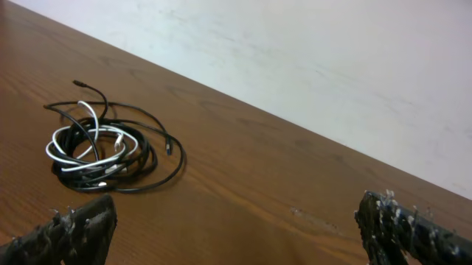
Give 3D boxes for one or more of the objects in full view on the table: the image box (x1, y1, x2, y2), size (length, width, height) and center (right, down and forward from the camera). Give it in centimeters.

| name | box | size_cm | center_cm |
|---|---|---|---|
| black cable | [44, 80, 186, 193] | [18.6, 14.4, 2.4] | [-18.3, 1.7, 33.8] |

